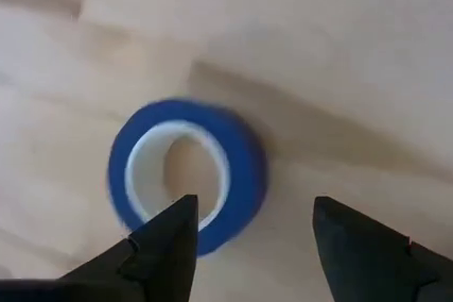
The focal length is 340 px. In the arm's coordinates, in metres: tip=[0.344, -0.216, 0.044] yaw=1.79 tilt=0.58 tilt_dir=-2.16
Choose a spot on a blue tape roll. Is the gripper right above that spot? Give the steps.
Blue tape roll: pixel (186, 172)
Where the gripper would land: (283, 210)
Error right in the picture ≈ -0.042 m
Error up in the picture ≈ 0.015 m
Picture right, in the arm's axes = (cos(yaw), sin(yaw)) = (cos(1.79), sin(1.79)) = (-0.217, 0.976)
Picture up, in the arm's axes = (-sin(yaw), cos(yaw)) = (-0.976, -0.217)
Move = error right · picture right + error up · picture up = -0.042 · (-0.217, 0.976) + 0.015 · (-0.976, -0.217) = (-0.006, -0.044) m
New position = tip + move = (0.344, -0.216) + (-0.006, -0.044) = (0.338, -0.260) m
Length of the move = √((-0.006)² + (-0.044)²) = 0.044 m
Lined up (within 0.02 m)? 0.044 ≥ 0.02, so no
